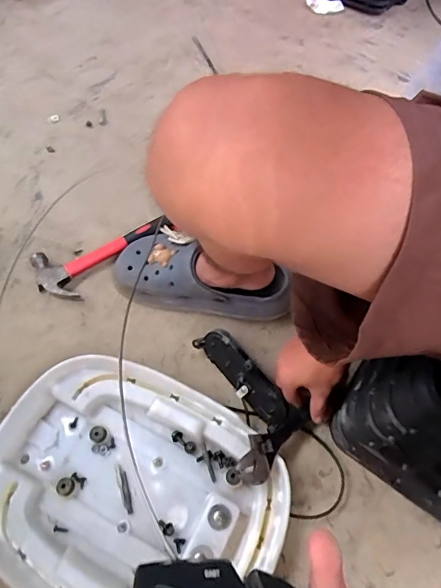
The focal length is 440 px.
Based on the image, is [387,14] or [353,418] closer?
[353,418]

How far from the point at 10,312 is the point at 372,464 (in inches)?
21.57

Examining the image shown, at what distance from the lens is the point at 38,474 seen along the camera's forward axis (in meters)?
0.57

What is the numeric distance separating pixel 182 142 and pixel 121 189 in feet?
1.93

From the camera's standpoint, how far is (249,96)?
19.9 centimetres

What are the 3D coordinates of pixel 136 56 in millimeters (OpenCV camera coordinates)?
(-174, -495, 885)

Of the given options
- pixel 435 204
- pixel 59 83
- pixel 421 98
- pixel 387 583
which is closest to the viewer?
pixel 435 204

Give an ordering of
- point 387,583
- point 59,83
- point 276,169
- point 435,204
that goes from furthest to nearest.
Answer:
1. point 59,83
2. point 387,583
3. point 435,204
4. point 276,169

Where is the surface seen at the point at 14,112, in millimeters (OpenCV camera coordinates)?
(-392, -349, 831)

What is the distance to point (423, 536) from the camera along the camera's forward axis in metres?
0.56

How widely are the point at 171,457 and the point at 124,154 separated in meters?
0.52

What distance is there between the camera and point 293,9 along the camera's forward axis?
3.142 ft

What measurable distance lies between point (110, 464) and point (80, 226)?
1.224 feet

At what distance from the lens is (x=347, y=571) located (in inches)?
21.43

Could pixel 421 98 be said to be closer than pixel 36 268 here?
Yes

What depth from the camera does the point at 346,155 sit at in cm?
20.1

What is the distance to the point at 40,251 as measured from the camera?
0.71 metres

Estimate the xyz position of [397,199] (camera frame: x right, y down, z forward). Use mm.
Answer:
(90, -48, 215)

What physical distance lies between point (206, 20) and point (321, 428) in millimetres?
890

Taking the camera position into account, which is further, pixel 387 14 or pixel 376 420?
pixel 387 14

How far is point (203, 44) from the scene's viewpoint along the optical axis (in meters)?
0.93

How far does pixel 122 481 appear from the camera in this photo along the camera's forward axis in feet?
1.88

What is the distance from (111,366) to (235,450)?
0.20 meters
